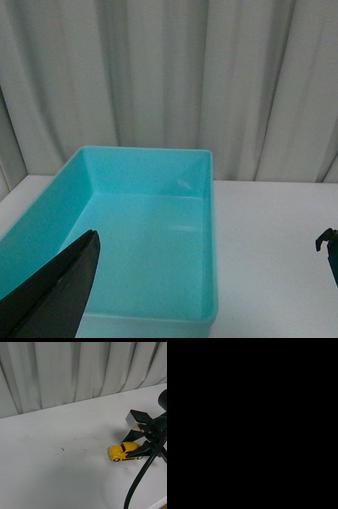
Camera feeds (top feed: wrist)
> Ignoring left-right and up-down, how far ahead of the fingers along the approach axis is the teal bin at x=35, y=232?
20.3 centimetres ahead.
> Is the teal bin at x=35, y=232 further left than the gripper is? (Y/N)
Y
